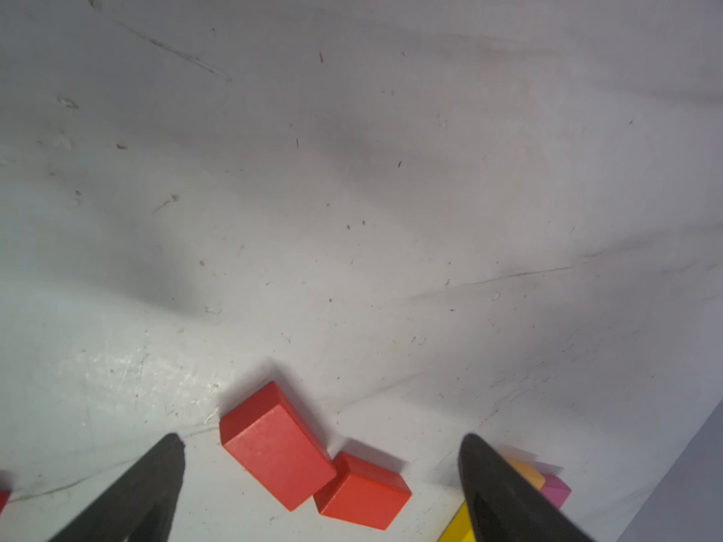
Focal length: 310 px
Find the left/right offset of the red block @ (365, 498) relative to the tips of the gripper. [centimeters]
Maybe 2.3 cm to the right.
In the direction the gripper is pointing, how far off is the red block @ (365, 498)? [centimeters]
4.3 cm forward.
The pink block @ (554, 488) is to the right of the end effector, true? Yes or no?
Yes.
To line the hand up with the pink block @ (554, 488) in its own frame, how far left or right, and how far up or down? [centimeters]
Shift 20.1 cm to the right and 19.4 cm down.
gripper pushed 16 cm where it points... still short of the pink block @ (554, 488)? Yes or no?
No.
